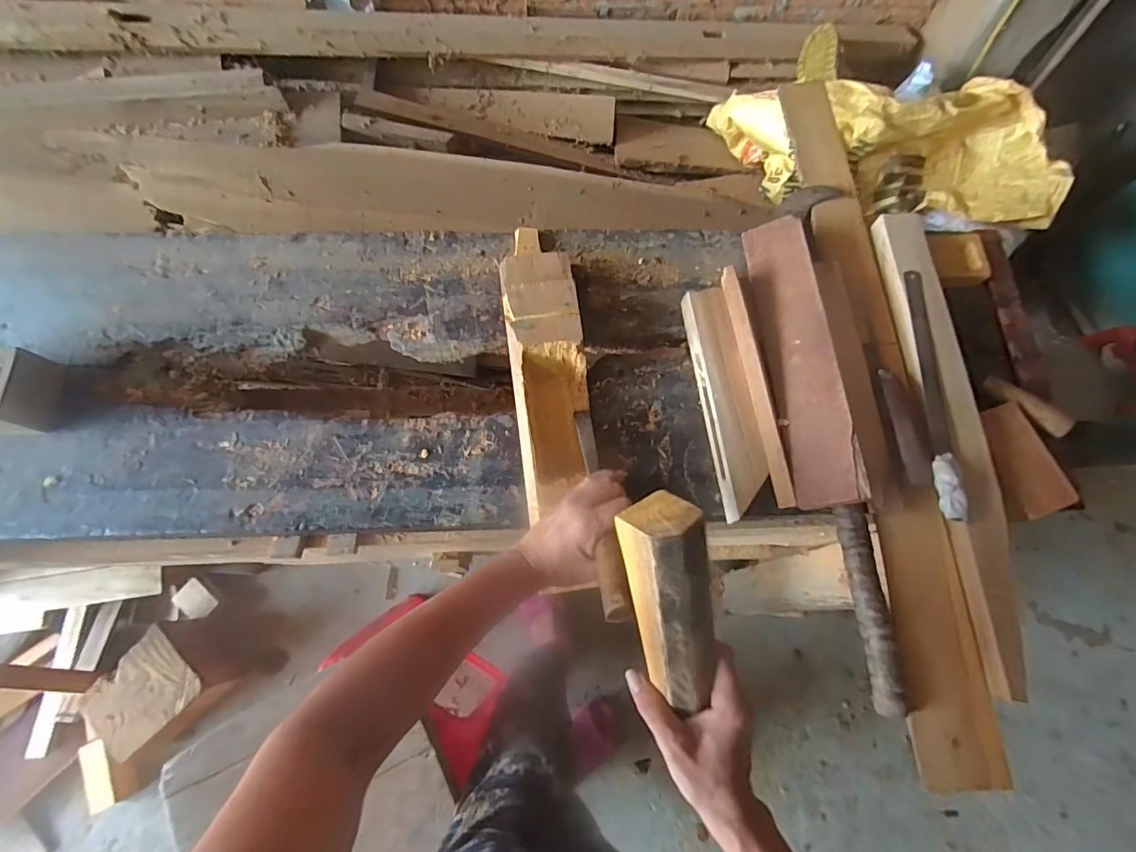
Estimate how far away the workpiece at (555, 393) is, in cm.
60.0
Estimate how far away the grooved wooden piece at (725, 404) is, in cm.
59.5
